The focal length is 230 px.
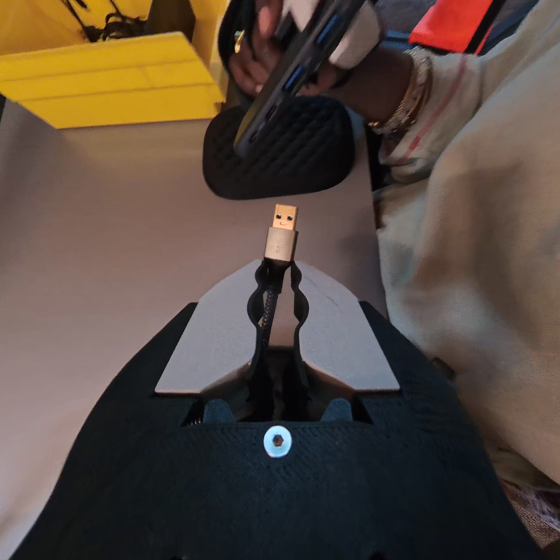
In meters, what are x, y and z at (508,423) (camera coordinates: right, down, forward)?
(0.155, 0.097, 0.159)

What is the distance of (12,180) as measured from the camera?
1.161ft

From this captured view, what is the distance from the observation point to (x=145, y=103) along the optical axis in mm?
304

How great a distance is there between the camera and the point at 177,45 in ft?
0.760

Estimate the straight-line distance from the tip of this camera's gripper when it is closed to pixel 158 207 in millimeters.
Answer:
243

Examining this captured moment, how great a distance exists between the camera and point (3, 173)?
14.15 inches

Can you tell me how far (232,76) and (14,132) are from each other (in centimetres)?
42.9

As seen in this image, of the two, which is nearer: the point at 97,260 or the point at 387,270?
the point at 387,270

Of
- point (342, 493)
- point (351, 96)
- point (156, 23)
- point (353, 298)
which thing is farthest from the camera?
point (156, 23)

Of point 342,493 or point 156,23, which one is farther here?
point 156,23

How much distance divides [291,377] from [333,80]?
0.767ft

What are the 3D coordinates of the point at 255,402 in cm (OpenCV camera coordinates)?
(-2.3, 11.6, 22.2)

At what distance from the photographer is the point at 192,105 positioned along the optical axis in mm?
303

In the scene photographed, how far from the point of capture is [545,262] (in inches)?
5.18

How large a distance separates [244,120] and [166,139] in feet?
0.823

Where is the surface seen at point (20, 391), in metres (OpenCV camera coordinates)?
(-0.308, 0.133, 0.280)

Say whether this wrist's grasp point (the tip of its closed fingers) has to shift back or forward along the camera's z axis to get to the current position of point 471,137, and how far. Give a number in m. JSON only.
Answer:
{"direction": "forward", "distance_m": 0.035}

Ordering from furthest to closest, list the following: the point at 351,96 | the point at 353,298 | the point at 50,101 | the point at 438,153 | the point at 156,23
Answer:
1. the point at 50,101
2. the point at 156,23
3. the point at 438,153
4. the point at 351,96
5. the point at 353,298

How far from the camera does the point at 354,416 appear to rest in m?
0.063

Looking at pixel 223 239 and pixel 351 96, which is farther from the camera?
pixel 223 239

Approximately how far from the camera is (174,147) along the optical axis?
324 mm

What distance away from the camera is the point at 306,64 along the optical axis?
0.360 feet

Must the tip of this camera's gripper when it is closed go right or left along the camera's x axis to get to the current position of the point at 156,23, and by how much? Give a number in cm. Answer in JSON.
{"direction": "left", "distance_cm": 14.8}

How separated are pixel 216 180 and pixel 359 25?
0.207 m

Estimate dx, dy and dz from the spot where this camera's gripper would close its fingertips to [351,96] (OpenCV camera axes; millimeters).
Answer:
(69, -167, 83)

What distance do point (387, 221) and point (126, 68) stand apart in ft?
1.085

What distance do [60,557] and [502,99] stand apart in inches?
11.35
